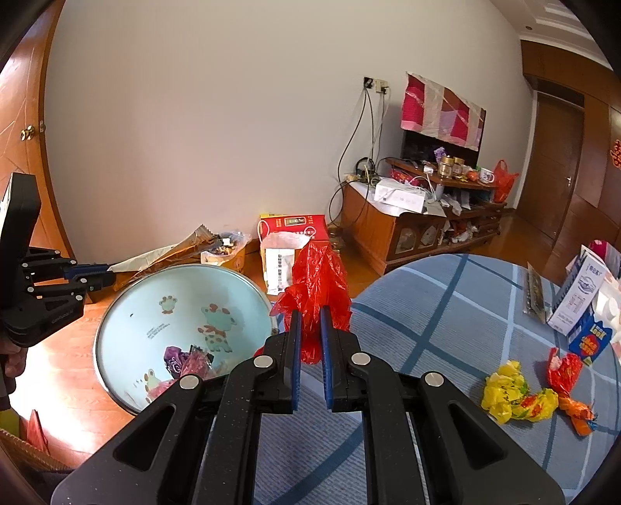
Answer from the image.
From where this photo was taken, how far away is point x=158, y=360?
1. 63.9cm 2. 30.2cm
2
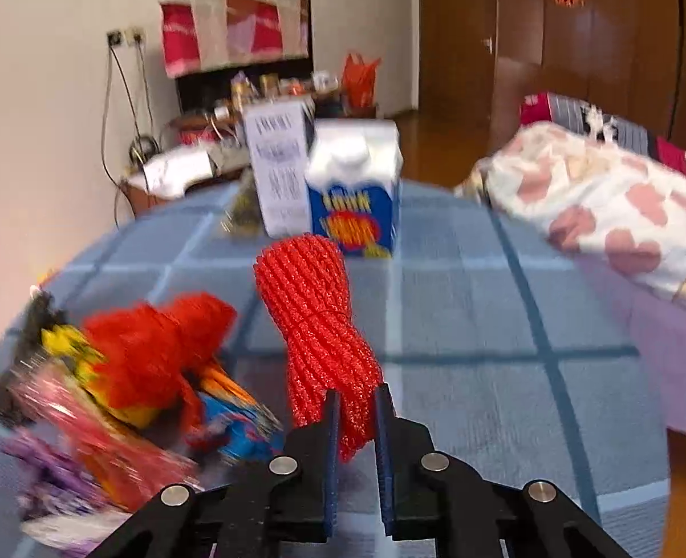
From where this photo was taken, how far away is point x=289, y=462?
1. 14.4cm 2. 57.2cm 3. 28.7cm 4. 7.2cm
4
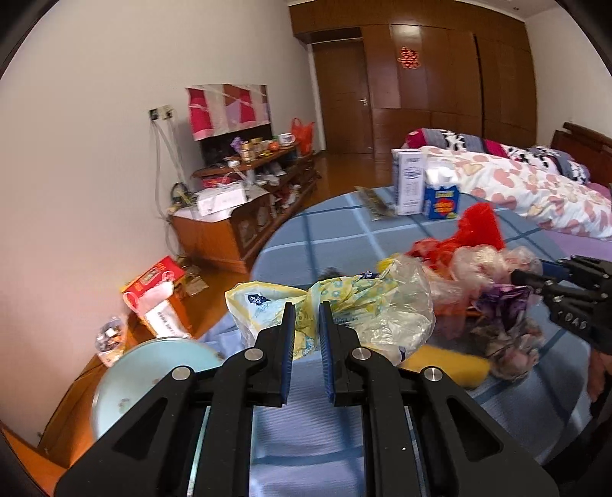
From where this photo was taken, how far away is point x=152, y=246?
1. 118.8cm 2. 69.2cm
1
